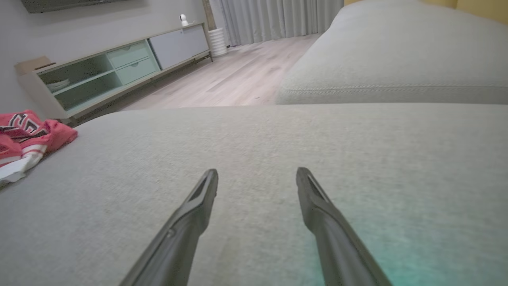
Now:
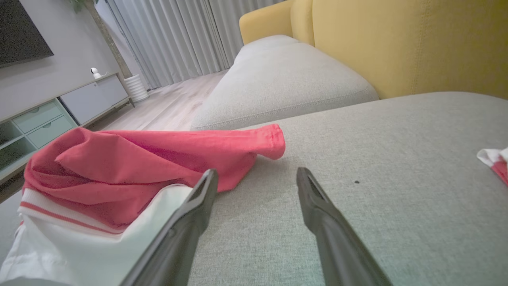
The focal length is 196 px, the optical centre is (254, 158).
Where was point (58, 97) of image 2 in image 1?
[147, 38]
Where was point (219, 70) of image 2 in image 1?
[305, 33]
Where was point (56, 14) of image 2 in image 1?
out of view
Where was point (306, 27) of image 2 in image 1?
out of view
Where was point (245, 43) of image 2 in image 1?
[347, 3]
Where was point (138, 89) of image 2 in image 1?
[219, 43]
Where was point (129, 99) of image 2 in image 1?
[209, 53]
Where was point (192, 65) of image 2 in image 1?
[277, 24]
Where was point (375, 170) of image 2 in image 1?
out of view
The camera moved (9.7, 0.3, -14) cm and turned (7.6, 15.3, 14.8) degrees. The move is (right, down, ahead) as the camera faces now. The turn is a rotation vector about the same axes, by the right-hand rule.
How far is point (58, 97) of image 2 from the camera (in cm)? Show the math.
Match in image 1: (147, 38)
Lens distortion: too large to triangulate
Depth by eye ≈ 179.6 cm
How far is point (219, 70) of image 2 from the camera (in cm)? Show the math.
Match in image 1: (305, 33)
Lens distortion: small
Corrected for the turn = (305, 33) rotated by (-7.6, -15.3, -14.8) degrees = (223, 66)
Parallax in x = 223 − 219 = 4 px, too small to triangulate
Depth by eye ≈ 349.6 cm
